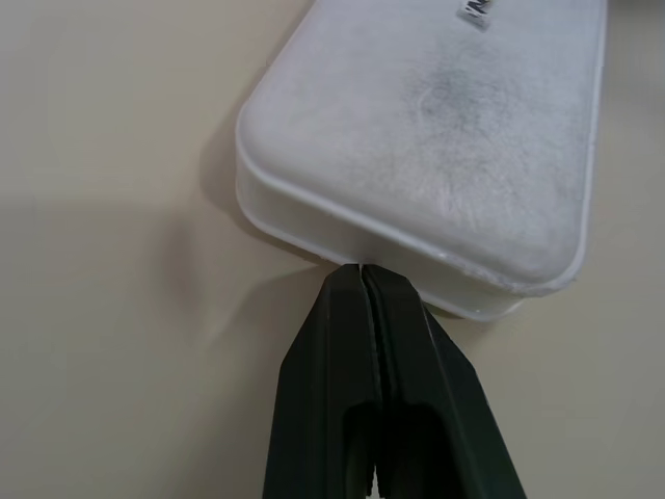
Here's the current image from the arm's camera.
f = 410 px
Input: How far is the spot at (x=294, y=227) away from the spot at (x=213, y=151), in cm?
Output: around 3.7 cm
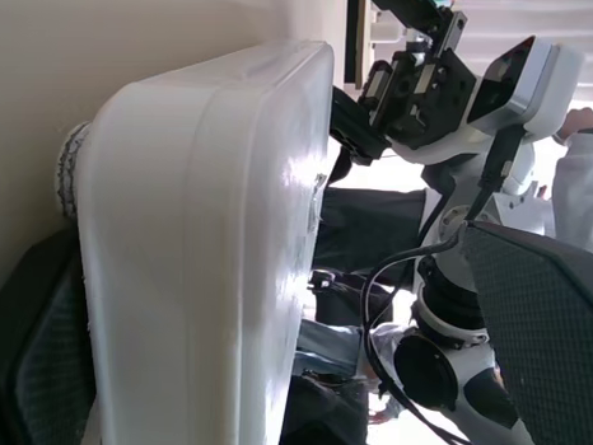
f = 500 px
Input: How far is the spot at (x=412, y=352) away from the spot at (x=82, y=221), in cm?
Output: around 38.8 cm
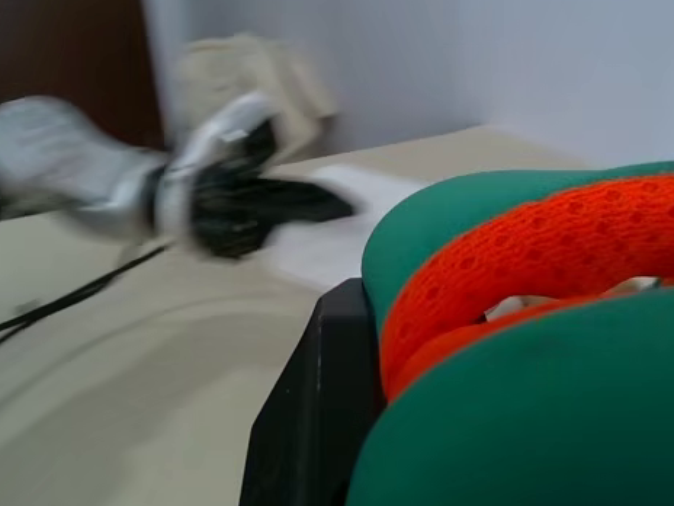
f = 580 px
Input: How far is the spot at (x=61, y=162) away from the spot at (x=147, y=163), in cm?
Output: around 5.0 cm
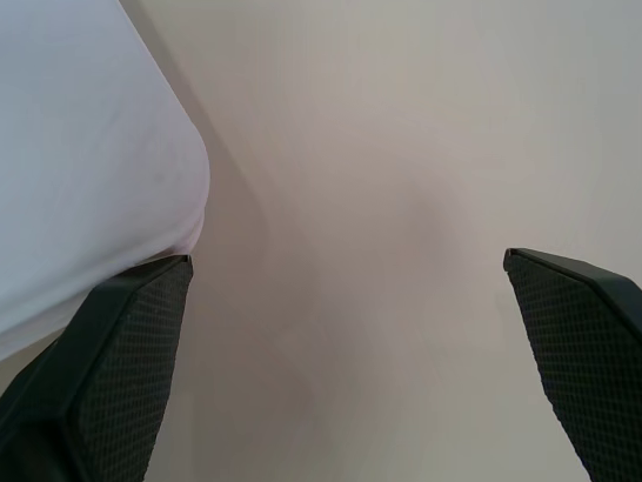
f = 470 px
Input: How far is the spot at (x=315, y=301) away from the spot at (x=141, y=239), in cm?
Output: around 4.6 cm
